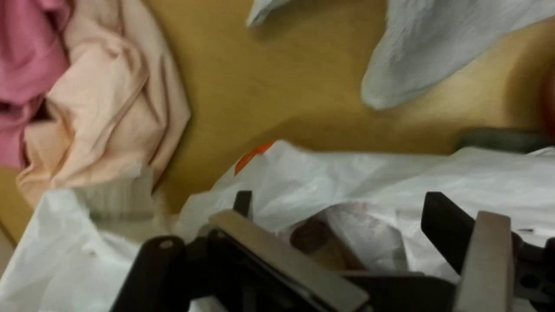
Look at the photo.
- What distance is the point at column 266, row 210 from the camera at?
[a] 127 millimeters
[b] 624 millimeters
[c] 367 millimeters
[d] 216 millimeters
- [d] 216 millimeters
- distance from the point at column 377, row 121 to the point at column 266, row 210?
[a] 213 millimeters
[b] 55 millimeters
[c] 28 millimeters
[d] 109 millimeters
- [d] 109 millimeters
- Tell me whether the point at column 238, row 177 is closer to the camera than the point at column 514, row 21.
[a] No
[b] Yes
- [a] No
